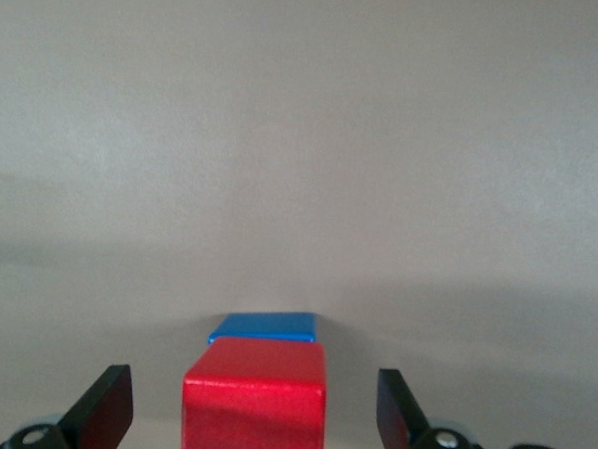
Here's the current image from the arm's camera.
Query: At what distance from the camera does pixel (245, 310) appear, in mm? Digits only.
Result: 240
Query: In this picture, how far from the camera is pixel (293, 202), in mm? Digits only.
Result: 238
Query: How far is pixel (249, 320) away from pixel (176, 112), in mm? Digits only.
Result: 125
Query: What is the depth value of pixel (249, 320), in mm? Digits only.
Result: 224
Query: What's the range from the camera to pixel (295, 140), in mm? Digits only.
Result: 238
